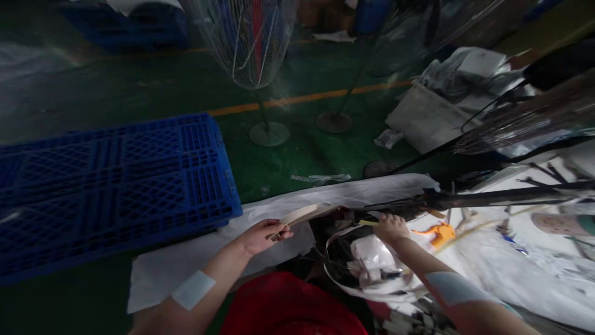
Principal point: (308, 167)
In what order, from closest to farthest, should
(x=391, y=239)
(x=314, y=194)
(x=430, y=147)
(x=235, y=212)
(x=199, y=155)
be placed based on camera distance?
1. (x=391, y=239)
2. (x=235, y=212)
3. (x=199, y=155)
4. (x=314, y=194)
5. (x=430, y=147)

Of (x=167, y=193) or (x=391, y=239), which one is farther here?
(x=167, y=193)

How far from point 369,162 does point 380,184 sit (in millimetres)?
350

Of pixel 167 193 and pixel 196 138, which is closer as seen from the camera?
pixel 167 193

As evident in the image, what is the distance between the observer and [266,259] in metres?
0.95

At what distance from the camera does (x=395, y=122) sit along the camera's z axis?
61.01 inches

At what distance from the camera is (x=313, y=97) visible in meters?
1.58

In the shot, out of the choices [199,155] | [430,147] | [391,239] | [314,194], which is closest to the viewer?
[391,239]

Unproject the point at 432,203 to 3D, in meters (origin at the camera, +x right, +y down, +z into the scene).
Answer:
(0.451, 0.172, 0.529)

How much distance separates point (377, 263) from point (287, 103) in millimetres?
1828

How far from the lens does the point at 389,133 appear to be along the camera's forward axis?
5.032 feet

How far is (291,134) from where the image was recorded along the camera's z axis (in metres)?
1.49

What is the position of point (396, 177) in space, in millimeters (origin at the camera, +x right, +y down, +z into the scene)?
(730, 112, 1207)

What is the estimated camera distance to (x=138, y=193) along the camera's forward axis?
0.79m

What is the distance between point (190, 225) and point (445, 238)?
110.1 cm

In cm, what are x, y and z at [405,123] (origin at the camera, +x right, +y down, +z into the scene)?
(94.9, -57.2, 141.8)

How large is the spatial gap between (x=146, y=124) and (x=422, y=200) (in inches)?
64.45

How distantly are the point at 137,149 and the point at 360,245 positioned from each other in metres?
1.39

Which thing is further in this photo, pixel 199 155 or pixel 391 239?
pixel 199 155

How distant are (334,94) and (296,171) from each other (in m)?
1.17

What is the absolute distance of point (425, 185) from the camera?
3.770 ft

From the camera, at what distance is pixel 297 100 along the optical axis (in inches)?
63.94

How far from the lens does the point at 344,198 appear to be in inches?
42.17
